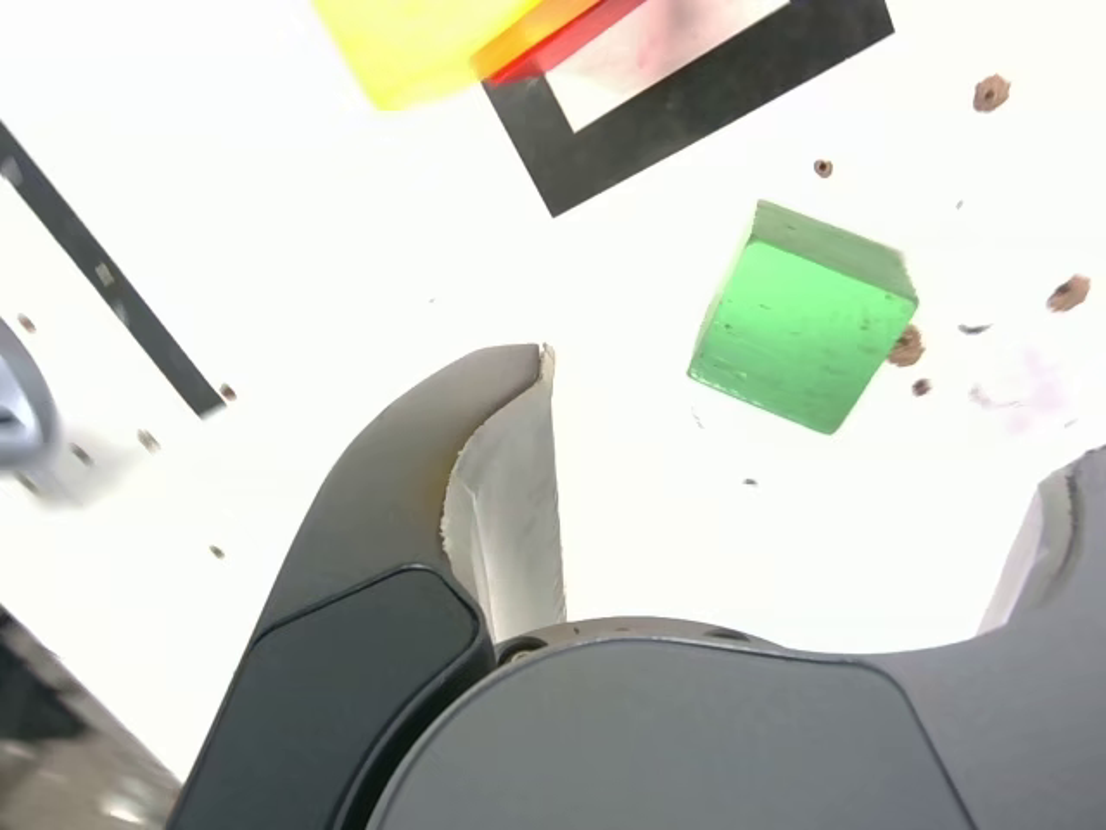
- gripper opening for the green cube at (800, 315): 4cm
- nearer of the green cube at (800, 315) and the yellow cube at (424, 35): the yellow cube
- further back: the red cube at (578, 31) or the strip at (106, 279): the strip
